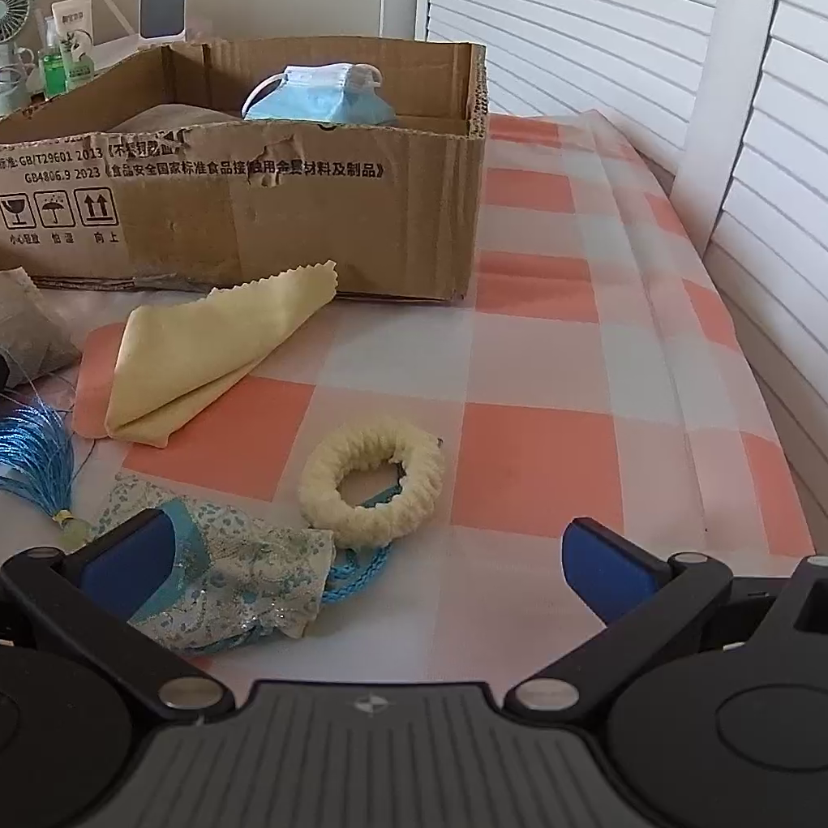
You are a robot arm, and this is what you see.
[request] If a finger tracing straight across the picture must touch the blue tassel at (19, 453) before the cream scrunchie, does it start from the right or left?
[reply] Left.
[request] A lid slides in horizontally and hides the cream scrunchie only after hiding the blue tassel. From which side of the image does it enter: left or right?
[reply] Left.
